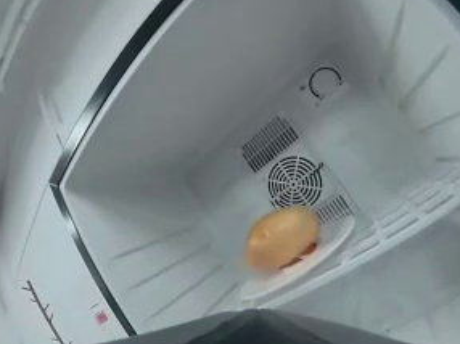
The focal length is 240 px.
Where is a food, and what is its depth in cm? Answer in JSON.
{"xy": [285, 235], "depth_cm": 25.2}
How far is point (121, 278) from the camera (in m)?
0.244
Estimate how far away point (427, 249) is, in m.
0.301
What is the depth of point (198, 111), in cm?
29.3
